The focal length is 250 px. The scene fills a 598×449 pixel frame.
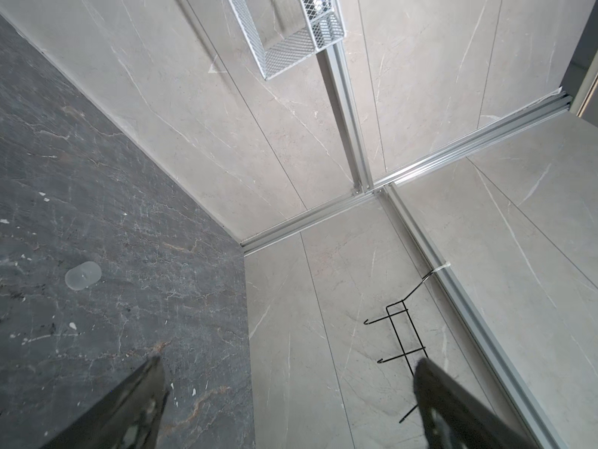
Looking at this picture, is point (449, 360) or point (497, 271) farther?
point (497, 271)

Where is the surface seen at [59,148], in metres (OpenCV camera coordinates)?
(-0.330, -0.098, 0.334)

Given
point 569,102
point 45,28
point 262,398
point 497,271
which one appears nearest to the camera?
point 45,28

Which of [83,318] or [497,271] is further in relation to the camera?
[497,271]

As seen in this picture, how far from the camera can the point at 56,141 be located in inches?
13.12

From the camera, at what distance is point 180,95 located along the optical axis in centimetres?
47.4

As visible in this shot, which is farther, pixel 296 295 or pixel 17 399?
pixel 296 295

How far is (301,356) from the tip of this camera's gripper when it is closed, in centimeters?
56.6

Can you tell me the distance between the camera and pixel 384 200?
2.411 ft

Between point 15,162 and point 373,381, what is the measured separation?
2.138 feet

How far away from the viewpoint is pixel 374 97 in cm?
56.4

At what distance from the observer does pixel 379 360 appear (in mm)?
536

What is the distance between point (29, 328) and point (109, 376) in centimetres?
9.8

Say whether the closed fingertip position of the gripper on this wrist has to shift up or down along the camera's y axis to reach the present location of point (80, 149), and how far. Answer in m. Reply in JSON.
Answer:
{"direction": "up", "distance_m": 0.156}

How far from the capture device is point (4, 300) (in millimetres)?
227

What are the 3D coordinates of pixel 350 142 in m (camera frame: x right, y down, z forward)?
(0.120, -0.185, 0.610)

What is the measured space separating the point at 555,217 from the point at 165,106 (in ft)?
2.724

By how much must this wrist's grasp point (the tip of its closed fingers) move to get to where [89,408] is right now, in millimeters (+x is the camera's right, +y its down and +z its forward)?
(-219, 133, 165)

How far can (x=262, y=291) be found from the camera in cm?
73.4

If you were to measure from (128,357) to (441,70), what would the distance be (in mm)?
748

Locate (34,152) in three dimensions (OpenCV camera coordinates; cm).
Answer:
(-33.0, -8.4, 30.2)

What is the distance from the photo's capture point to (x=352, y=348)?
56.9 centimetres

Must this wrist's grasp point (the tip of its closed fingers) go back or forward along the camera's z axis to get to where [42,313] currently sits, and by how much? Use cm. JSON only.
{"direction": "forward", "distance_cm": 15.7}

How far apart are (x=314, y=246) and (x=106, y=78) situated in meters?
0.579

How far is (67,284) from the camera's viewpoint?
0.283 metres

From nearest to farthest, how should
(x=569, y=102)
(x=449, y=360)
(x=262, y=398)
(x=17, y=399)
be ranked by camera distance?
(x=17, y=399)
(x=449, y=360)
(x=262, y=398)
(x=569, y=102)

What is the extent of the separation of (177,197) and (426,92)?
60.3 cm
